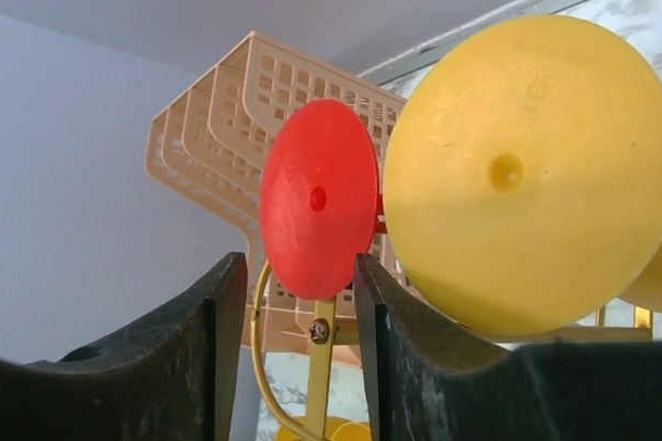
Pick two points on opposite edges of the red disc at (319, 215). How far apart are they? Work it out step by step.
True size: about 7.3 cm
Edge pixels: (319, 100), (319, 299)
Size in the image = 299 - 100 = 199 px
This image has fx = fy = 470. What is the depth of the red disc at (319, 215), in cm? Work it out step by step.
Depth = focal length * true size / size in the image = 470 * 7.3 / 199 = 17.2 cm
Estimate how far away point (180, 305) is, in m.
0.10
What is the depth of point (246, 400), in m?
0.84
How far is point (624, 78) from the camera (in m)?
0.09
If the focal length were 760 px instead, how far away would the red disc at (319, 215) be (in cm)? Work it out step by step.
Depth = focal length * true size / size in the image = 760 * 7.3 / 199 = 27.9 cm
